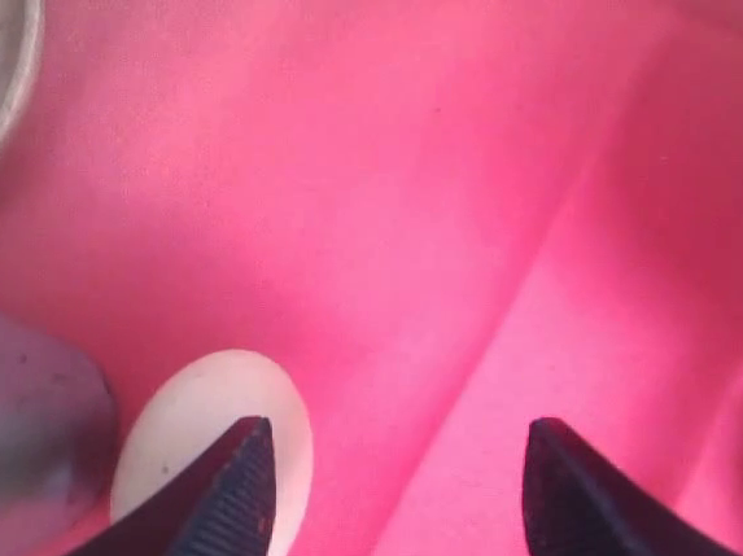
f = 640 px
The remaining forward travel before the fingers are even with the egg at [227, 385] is 2.0 cm.
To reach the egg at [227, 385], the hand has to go left.
